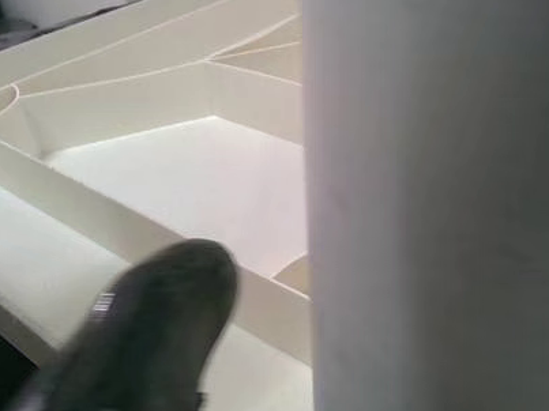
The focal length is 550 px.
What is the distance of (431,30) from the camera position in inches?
1.81

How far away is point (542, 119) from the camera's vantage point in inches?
1.77

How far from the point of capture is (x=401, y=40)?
0.157 ft

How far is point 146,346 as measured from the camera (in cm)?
6.8

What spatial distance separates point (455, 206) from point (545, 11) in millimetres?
18

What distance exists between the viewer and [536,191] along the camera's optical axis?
1.89 inches

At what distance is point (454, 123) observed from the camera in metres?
0.05

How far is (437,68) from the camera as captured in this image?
0.05 meters

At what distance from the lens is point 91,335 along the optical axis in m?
0.07

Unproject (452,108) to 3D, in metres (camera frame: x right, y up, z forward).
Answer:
(0.016, 0.009, 0.047)

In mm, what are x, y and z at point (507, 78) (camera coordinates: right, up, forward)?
(20, 11, 45)

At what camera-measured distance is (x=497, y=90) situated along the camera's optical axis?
45 mm

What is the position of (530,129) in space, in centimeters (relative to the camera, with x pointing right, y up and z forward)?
(2.2, 0.7, 4.6)
